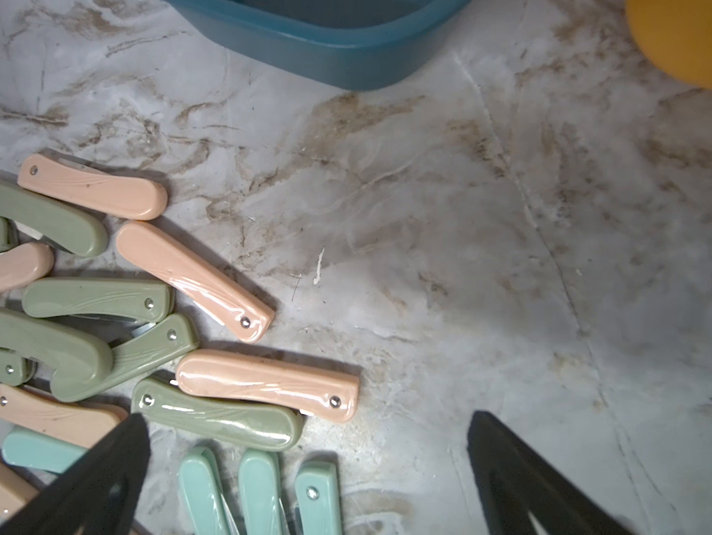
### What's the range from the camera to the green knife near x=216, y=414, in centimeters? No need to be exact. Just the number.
17

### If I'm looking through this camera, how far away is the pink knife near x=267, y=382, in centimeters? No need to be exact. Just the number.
17

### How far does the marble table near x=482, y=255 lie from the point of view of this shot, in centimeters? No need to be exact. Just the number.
16

